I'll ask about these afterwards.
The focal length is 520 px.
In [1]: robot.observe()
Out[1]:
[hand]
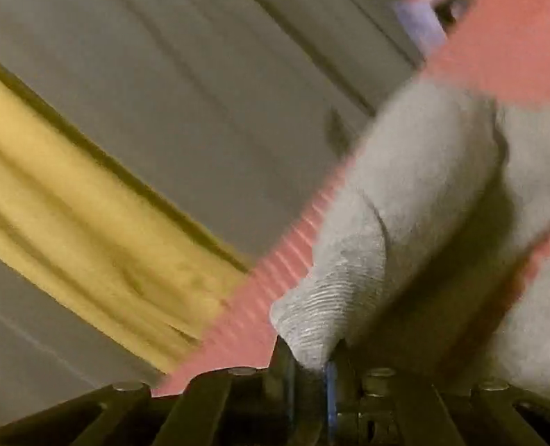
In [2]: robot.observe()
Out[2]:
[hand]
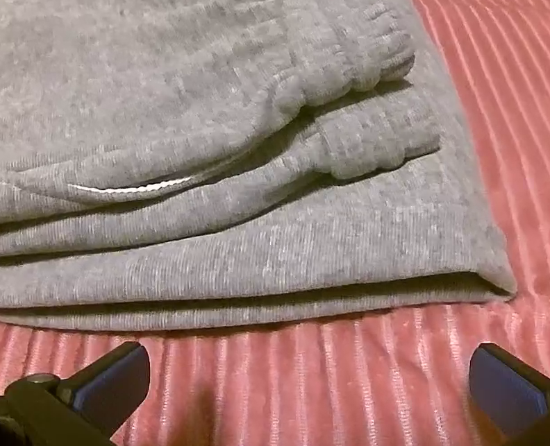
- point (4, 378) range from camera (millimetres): 192
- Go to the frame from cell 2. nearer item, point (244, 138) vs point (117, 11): point (244, 138)
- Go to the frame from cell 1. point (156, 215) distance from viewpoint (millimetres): 1072
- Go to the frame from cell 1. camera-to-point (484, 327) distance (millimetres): 224
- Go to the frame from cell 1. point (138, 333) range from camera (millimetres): 1121
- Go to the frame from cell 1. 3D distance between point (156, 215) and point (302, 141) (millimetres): 349
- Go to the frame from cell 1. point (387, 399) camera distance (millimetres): 88
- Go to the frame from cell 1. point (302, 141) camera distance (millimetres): 1096
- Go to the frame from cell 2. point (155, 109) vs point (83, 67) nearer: point (155, 109)
